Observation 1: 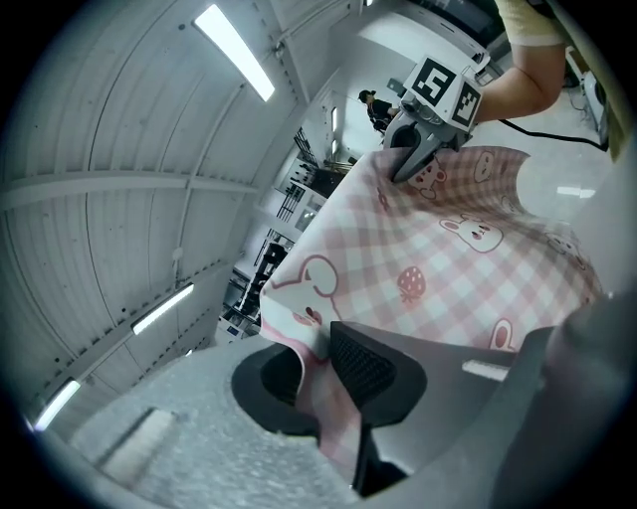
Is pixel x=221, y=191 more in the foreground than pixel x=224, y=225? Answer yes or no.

yes

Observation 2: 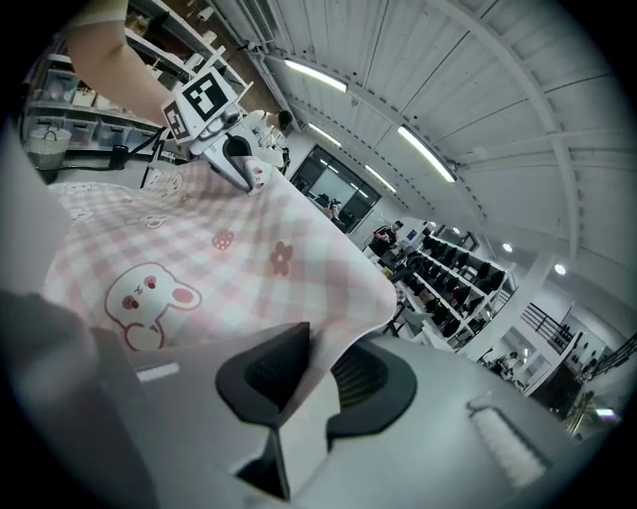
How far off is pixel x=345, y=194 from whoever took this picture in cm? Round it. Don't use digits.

five hundred thirty-seven centimetres

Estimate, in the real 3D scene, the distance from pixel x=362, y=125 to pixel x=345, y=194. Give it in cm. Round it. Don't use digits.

two hundred seventy-eight centimetres

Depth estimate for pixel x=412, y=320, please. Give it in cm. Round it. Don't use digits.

one hundred sixty-three centimetres

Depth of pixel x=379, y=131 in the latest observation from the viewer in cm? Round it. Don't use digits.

two hundred fifty-two centimetres

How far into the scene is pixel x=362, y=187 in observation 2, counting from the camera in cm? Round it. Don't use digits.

five hundred twenty-seven centimetres

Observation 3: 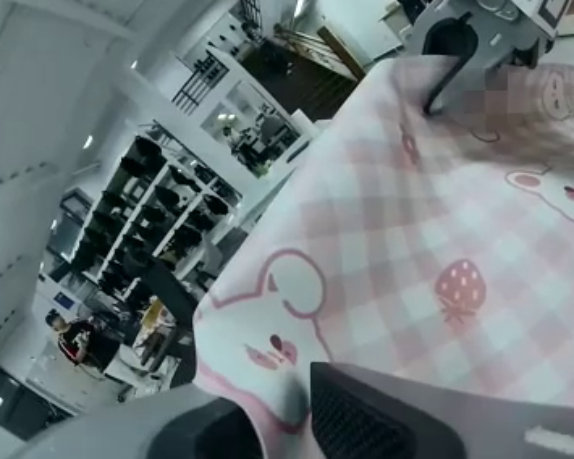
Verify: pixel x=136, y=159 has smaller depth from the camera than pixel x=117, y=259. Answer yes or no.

yes

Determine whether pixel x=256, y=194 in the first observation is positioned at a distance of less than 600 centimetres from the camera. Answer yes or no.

yes

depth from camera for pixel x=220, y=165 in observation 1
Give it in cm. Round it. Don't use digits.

one hundred sixty-six centimetres

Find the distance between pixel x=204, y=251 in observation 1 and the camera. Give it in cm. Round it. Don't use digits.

two hundred forty centimetres

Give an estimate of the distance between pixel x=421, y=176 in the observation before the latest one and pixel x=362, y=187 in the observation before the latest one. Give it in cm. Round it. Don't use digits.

two hundred sixty-one centimetres

